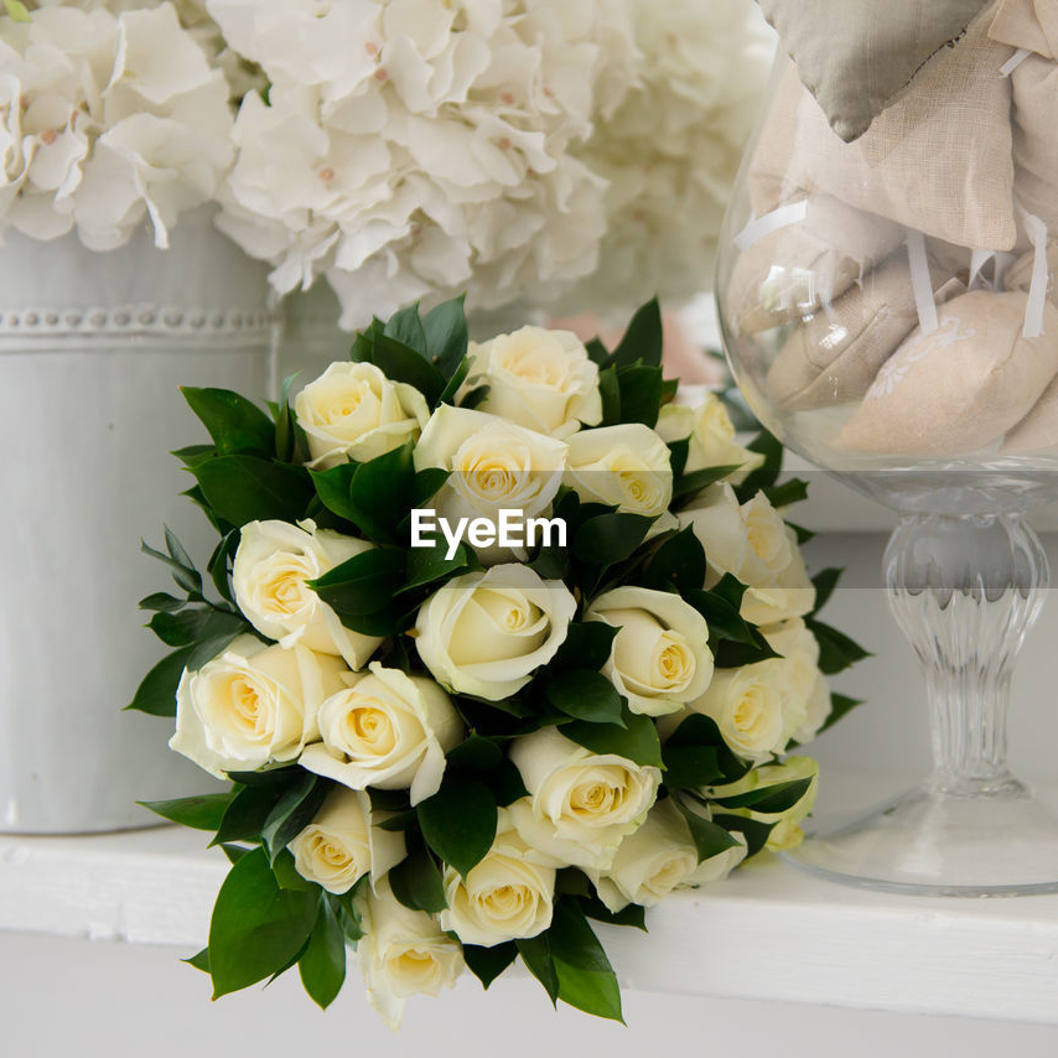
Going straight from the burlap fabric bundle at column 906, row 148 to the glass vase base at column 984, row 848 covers 267 millimeters.
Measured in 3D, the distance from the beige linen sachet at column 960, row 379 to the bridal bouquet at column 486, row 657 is 190 millimeters.
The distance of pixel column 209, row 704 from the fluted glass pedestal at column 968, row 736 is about 301 millimeters.
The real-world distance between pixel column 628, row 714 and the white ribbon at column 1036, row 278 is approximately 209 millimeters.
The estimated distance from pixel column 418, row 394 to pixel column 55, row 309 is 181 millimeters.
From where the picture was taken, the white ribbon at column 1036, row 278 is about 661 millimeters away.
